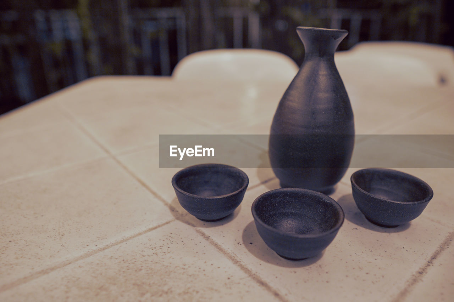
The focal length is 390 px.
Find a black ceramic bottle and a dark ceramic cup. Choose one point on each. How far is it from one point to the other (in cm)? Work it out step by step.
Black ceramic bottle: at (314, 119), depth ≈ 32.4 cm
Dark ceramic cup: at (296, 221), depth ≈ 30.3 cm
Offset in the image plane ≈ 8.4 cm
Depth offset = 32.4 − 30.3 = 2.1 cm
Distance = √(offset in the image plane² + depth offset²) = √(8.4² + 2.1²) = 8.7 cm
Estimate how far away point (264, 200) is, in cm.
29.8
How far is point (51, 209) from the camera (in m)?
0.358
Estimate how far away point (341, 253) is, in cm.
29.5
